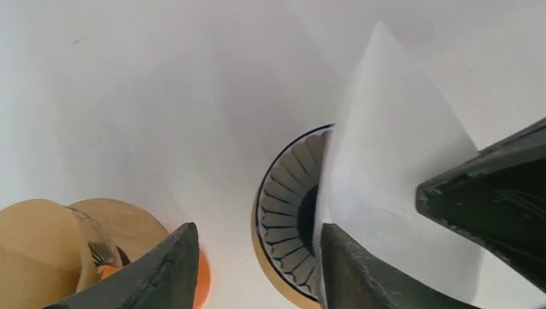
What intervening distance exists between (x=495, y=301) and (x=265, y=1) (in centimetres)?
38.8

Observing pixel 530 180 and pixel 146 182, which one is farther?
pixel 146 182

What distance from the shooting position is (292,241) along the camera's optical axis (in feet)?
0.724

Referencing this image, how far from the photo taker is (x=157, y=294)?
0.086m

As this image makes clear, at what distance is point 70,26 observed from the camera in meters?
0.498

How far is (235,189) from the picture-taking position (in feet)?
1.384

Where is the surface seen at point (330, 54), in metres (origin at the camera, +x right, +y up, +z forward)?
(0.061, 0.107, 0.448)

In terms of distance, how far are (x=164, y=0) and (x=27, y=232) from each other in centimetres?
34.8

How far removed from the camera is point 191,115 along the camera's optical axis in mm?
450

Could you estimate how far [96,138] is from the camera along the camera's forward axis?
45.6 centimetres

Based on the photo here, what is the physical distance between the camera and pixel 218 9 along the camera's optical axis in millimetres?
479

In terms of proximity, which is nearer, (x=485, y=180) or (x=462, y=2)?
(x=485, y=180)

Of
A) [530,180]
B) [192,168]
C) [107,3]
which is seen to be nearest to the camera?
[530,180]

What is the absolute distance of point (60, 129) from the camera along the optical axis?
0.464 m

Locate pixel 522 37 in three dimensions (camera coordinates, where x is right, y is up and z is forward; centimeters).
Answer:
(25.4, 11.8, 42.7)

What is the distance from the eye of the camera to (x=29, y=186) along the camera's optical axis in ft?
1.478

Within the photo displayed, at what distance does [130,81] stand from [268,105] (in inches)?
6.48

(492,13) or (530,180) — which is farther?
(492,13)

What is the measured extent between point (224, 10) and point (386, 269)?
0.435 meters

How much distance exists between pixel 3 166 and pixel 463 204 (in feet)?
1.630

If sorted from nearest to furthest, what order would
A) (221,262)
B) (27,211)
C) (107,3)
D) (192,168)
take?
1. (27,211)
2. (221,262)
3. (192,168)
4. (107,3)

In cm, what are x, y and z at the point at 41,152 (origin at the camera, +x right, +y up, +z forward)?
(-26.6, 0.3, 46.0)

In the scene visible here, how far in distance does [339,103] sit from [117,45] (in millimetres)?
269
